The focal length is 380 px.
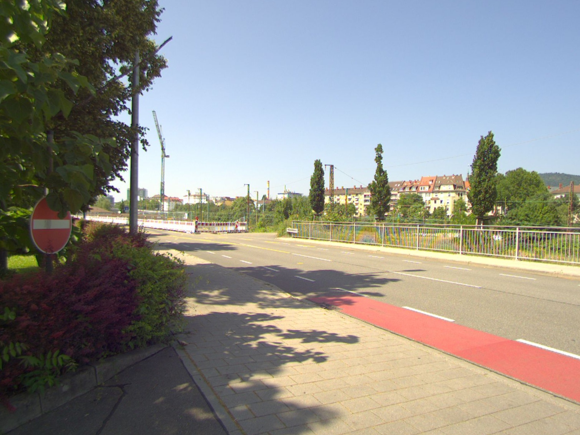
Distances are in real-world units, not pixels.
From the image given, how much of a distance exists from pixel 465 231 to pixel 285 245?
29.8 feet

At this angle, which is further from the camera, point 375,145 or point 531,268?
point 375,145

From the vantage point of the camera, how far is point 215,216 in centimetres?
3636

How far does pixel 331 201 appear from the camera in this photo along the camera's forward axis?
6135cm

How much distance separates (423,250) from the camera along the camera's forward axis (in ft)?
58.2

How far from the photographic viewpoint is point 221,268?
9963mm

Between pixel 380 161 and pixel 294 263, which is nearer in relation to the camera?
pixel 294 263

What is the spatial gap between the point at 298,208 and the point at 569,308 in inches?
1483

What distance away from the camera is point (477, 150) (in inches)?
740

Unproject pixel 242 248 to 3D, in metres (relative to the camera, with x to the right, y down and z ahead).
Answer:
(-2.19, 1.38, 17.11)

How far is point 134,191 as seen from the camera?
7.98m

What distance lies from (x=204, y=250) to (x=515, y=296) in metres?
12.0

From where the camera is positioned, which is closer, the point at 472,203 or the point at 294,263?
the point at 294,263

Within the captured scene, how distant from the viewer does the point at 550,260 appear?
1442 centimetres

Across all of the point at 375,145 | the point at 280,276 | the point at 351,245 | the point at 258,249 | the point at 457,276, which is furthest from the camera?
the point at 375,145

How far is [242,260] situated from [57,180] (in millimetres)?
9551

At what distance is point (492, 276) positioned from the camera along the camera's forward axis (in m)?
10.7

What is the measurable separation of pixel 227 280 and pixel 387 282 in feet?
12.6

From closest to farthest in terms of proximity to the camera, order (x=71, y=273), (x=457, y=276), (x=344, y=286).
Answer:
(x=71, y=273)
(x=344, y=286)
(x=457, y=276)

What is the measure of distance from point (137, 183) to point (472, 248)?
14.6m

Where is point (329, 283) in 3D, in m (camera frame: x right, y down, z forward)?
(0.92, 1.48, 8.96)

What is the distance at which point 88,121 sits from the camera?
673 centimetres

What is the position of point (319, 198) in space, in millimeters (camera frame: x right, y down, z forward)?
(2370, -1465, 31273)
